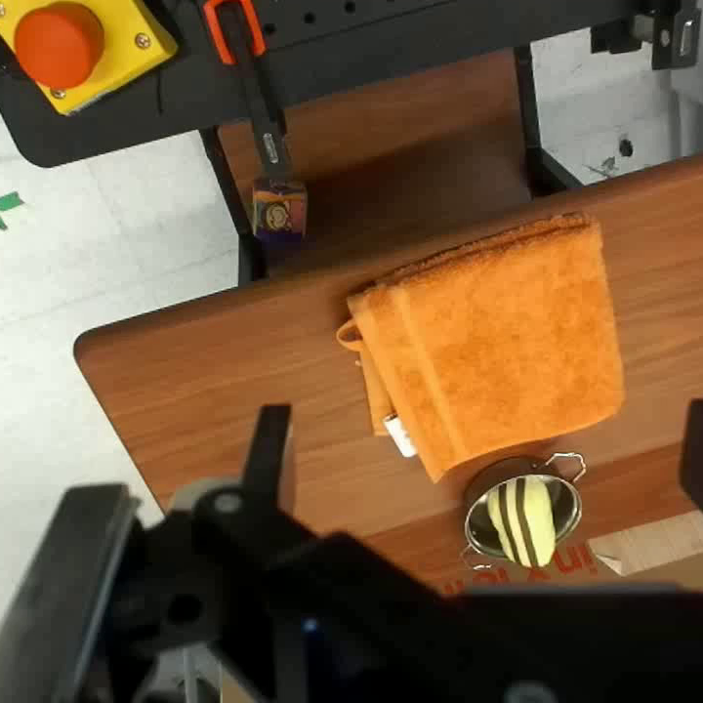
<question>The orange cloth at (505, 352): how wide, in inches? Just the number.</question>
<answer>7.6</answer>
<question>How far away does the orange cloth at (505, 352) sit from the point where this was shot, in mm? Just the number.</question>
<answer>533</answer>
